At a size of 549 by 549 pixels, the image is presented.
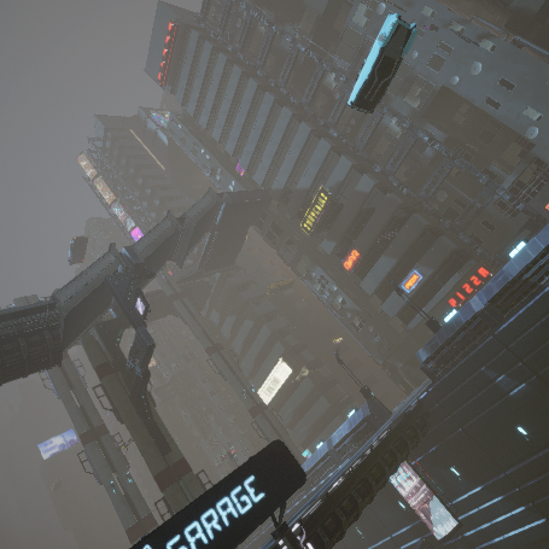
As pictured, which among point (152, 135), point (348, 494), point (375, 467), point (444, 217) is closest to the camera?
point (348, 494)

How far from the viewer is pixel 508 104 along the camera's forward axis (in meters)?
28.3

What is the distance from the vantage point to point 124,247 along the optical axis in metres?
29.2

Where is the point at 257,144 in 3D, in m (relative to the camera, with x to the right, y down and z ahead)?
(-1.84, -14.86, 43.83)

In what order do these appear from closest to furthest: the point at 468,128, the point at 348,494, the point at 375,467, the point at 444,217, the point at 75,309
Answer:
the point at 348,494 < the point at 375,467 < the point at 75,309 < the point at 444,217 < the point at 468,128

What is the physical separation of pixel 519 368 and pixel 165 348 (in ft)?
224

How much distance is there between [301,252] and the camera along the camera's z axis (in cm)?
4452

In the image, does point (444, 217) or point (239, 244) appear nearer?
point (444, 217)

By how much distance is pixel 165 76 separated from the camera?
172 feet

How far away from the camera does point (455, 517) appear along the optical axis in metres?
24.5

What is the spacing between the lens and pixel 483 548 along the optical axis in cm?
2404

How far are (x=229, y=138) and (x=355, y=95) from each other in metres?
30.0

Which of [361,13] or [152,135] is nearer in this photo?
[361,13]

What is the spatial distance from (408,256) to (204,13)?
38.4m

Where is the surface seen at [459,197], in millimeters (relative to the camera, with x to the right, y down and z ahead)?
(15932, -6686, 32303)

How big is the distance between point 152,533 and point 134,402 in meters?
16.2

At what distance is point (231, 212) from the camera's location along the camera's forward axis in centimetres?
4211

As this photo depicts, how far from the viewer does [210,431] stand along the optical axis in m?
77.9

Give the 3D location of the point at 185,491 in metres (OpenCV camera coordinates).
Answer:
(-5.81, 14.25, 26.00)

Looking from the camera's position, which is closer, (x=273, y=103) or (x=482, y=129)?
(x=482, y=129)

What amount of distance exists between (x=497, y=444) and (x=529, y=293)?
937cm

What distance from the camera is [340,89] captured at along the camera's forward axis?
1498 inches

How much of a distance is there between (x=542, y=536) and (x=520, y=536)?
1.26 m
